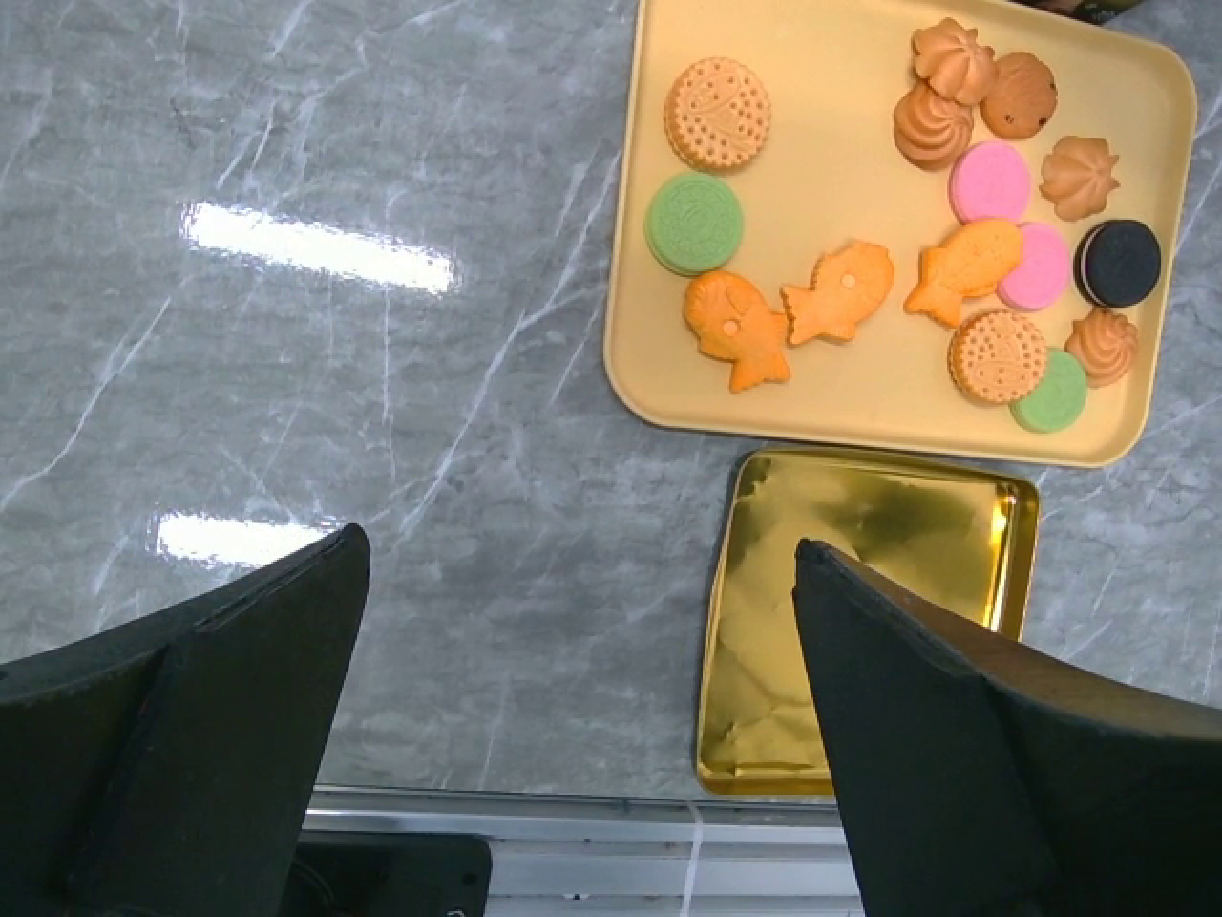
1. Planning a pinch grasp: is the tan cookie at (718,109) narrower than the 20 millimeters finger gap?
no
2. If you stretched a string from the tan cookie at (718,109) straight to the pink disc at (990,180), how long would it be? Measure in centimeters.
About 15 centimeters apart.
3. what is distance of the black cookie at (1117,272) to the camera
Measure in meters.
It's 0.39 meters away.
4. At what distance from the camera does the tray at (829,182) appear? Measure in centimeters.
The tray at (829,182) sits about 36 centimeters away.
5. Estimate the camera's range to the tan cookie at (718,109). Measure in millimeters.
Depth: 330 millimeters.
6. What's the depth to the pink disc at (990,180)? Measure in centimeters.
It's about 37 centimeters away.
